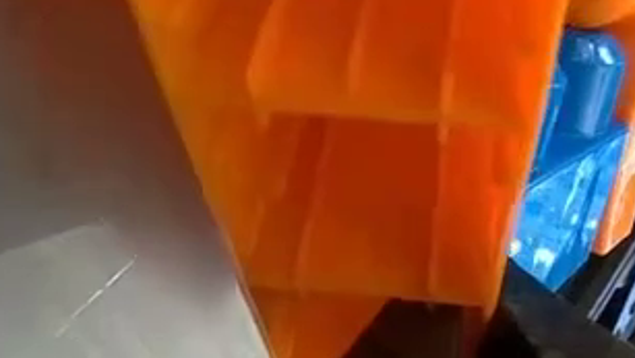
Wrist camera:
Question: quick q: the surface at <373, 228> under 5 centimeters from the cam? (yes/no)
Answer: No

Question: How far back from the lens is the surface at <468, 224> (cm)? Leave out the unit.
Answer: 7.8

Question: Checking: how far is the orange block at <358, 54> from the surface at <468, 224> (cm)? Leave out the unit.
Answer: 2.5

